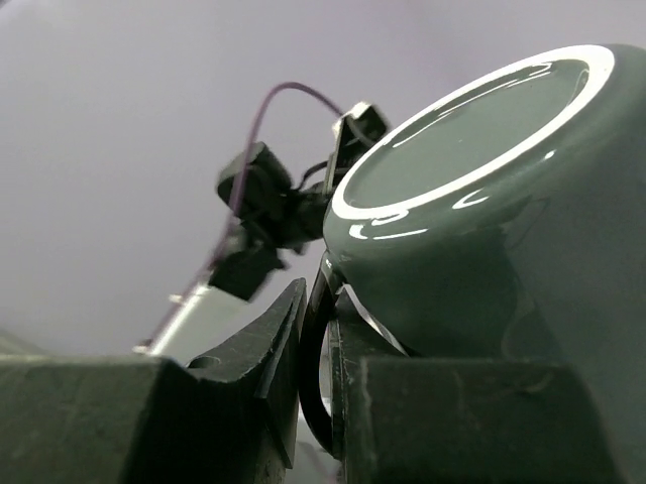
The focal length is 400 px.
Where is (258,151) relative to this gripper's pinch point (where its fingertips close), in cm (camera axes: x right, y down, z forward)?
(-6.6, -10.5, 24.2)

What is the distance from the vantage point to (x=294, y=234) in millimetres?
424

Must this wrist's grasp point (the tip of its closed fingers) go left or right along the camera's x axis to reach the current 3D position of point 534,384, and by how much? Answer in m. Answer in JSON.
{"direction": "right", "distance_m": 0.022}

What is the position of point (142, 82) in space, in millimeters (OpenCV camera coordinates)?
(-319, -268, 668)

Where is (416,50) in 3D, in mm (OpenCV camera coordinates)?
(189, -418, 872)

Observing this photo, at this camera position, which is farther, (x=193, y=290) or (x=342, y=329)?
(x=193, y=290)

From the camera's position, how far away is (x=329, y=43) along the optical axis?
797 mm

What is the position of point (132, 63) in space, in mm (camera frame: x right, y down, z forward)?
(-330, -295, 655)

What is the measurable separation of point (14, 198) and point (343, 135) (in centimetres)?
56.9

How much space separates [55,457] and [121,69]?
76.2 centimetres

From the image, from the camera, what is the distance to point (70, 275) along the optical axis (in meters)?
0.678

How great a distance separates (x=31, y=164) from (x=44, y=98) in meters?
0.106

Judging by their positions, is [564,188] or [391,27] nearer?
[564,188]

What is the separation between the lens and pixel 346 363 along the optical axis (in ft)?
0.247

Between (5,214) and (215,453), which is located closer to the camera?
(215,453)

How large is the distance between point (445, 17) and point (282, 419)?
93.1cm

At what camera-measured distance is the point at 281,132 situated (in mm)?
785

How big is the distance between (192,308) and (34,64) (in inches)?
18.72

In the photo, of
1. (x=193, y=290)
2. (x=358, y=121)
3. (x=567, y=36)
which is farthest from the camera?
(x=567, y=36)

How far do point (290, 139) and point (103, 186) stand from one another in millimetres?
348

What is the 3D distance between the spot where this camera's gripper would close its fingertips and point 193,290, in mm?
355

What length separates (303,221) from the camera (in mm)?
411

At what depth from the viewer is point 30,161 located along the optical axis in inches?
24.42

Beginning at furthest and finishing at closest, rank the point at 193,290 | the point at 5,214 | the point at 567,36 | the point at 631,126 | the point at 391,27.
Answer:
the point at 391,27
the point at 567,36
the point at 5,214
the point at 193,290
the point at 631,126

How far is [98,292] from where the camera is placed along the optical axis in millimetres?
704

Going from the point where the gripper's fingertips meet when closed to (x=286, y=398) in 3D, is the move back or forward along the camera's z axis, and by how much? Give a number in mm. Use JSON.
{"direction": "back", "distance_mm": 54}

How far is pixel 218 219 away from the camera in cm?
76.9
